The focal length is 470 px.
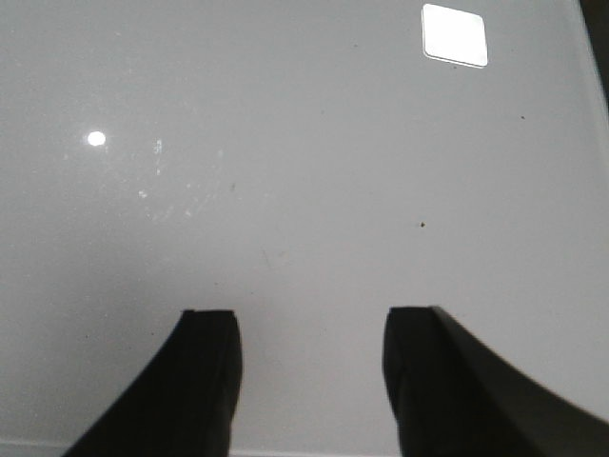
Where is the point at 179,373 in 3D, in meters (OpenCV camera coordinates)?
(-0.022, 0.028, 0.083)

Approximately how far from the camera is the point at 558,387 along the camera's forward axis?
34.0cm

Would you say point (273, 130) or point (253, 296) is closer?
point (253, 296)

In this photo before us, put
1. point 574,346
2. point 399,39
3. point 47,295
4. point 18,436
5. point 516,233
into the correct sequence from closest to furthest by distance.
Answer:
1. point 18,436
2. point 47,295
3. point 574,346
4. point 516,233
5. point 399,39

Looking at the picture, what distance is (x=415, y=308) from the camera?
4.46 inches

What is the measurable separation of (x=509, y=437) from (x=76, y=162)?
13.05 inches

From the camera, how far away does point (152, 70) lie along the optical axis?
1.232 ft

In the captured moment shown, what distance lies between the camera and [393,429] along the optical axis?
0.304 m

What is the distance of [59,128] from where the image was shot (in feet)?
1.114

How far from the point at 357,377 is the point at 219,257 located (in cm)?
12.4

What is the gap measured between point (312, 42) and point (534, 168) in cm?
22.7

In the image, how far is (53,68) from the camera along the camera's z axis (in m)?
0.358

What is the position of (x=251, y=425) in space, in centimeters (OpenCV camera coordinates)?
(-3.1, 12.7, 28.9)

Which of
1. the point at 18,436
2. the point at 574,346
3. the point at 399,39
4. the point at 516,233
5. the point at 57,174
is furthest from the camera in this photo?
the point at 399,39

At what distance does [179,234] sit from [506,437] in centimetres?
28.3

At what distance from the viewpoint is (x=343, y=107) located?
0.401 m

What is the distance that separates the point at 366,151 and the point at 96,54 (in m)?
0.227

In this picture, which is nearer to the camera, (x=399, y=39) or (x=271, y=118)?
(x=271, y=118)

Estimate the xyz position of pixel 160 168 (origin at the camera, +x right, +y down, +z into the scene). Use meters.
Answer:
(-0.103, -0.036, 0.343)

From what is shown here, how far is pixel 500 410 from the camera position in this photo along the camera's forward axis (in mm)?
72

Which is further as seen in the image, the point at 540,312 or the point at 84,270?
the point at 540,312

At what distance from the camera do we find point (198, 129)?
363mm
